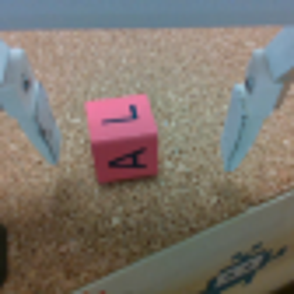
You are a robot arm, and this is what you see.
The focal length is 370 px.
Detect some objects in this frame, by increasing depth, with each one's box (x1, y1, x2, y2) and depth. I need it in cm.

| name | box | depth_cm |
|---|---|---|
| pink letter cube | [84, 94, 158, 182] | 19.0 |
| white printed box | [74, 192, 294, 294] | 25.8 |

